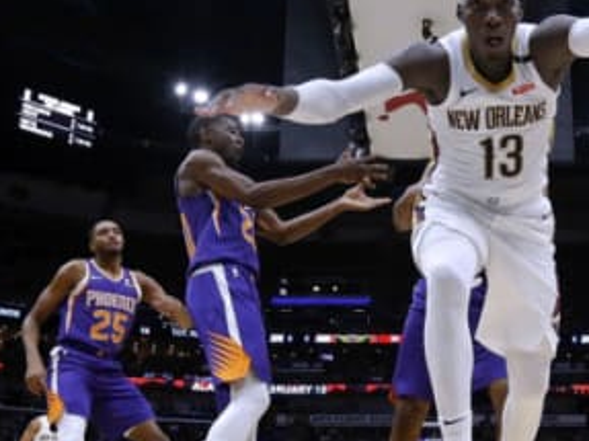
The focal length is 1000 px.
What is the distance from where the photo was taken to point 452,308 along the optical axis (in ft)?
11.4

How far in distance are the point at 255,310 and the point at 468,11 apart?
70.3 inches

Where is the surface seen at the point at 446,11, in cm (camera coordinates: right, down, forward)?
(146, -202, 957)

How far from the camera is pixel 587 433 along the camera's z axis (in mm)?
31884

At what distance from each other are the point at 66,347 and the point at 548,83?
371 cm

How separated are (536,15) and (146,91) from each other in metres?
15.6

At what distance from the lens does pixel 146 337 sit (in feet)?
110

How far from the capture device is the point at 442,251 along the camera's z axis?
3.48m

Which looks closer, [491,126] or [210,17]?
[491,126]

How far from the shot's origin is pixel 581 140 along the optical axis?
1022 inches

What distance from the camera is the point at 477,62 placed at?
3640 mm

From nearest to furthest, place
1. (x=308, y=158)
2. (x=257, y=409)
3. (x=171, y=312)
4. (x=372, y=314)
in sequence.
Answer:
(x=257, y=409)
(x=171, y=312)
(x=308, y=158)
(x=372, y=314)

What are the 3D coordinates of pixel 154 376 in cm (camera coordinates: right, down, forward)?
(-434, 497, 3327)

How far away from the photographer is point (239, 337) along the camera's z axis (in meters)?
4.58

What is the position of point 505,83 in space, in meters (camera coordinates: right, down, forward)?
(0.77, -0.50, 3.60)

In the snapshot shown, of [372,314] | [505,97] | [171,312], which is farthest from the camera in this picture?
[372,314]

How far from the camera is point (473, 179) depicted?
3691 mm

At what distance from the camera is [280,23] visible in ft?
71.4

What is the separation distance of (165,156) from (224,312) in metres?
23.7

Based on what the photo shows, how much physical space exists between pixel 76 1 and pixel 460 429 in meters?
19.3

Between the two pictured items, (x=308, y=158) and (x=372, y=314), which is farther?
(x=372, y=314)

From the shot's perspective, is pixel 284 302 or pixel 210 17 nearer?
pixel 210 17

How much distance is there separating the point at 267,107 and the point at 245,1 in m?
17.9
